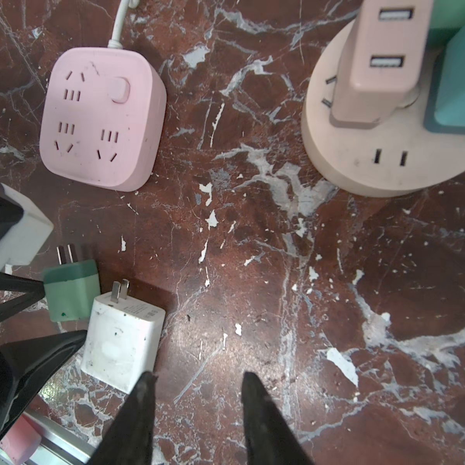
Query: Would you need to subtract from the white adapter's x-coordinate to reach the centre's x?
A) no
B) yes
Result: A) no
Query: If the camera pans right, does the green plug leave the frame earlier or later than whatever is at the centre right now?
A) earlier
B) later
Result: A) earlier
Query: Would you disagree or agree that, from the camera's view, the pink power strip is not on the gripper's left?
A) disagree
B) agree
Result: A) disagree
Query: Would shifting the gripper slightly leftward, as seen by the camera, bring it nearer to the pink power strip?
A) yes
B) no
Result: A) yes
